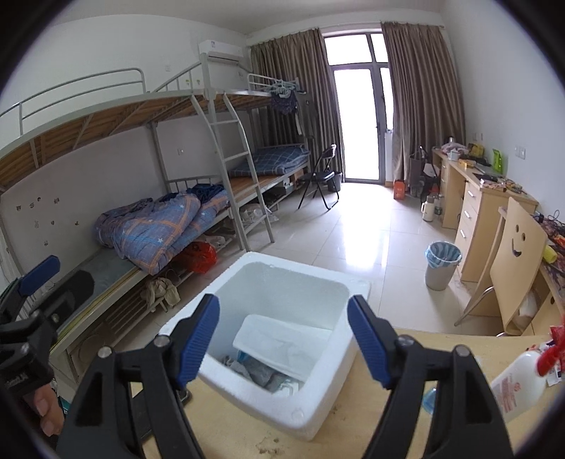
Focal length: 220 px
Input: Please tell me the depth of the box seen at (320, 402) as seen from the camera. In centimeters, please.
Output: Somewhere near 12.4 centimeters.
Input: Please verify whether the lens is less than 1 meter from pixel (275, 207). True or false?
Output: false
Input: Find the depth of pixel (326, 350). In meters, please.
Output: Depth: 0.163 meters.
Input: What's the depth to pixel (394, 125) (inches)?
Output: About 99.9 inches from the camera.
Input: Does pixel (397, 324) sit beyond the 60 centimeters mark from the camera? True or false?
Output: true
